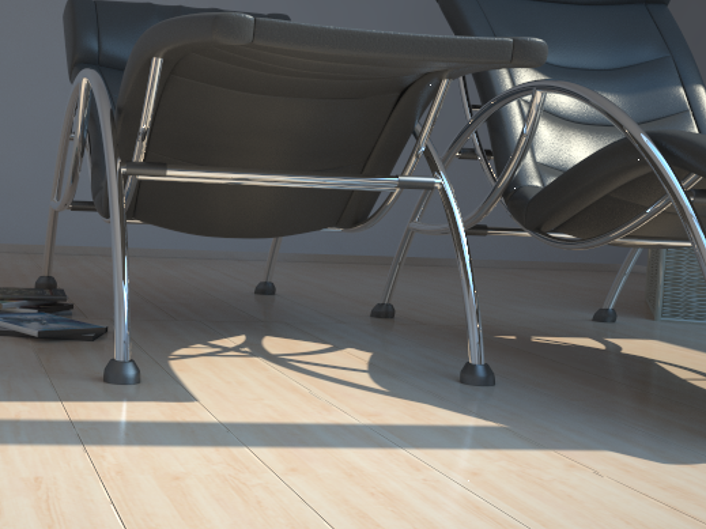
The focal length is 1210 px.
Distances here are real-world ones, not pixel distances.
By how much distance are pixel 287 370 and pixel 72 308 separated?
0.98 m

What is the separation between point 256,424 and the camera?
203 centimetres

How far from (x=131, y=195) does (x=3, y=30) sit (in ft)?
9.60

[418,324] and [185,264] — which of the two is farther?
[185,264]

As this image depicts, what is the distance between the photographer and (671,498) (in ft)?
5.69

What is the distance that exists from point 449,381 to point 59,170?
1598mm

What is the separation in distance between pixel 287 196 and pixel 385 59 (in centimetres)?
91

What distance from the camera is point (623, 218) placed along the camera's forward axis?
2870 millimetres

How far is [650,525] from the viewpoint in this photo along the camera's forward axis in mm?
1586

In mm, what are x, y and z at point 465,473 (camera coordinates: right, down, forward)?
(163, 306, 1791)

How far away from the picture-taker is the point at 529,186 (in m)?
3.01

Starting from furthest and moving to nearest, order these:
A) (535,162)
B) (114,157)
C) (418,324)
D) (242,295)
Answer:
(242,295)
(418,324)
(535,162)
(114,157)

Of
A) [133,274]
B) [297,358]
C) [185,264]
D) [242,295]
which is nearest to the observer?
[297,358]

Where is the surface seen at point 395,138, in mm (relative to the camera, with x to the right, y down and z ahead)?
(99, -304, 2911)

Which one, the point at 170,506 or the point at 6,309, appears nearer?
the point at 170,506

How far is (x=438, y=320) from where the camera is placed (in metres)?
3.74

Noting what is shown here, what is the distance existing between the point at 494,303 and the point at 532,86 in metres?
1.62

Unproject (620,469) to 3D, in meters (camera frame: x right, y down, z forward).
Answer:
(0.41, 0.31, 1.89)

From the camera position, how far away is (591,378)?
9.09ft

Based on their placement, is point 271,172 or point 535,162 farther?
point 535,162

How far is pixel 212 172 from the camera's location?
8.56 ft

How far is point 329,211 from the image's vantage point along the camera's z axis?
10.2 feet

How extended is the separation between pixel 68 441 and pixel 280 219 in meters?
1.33
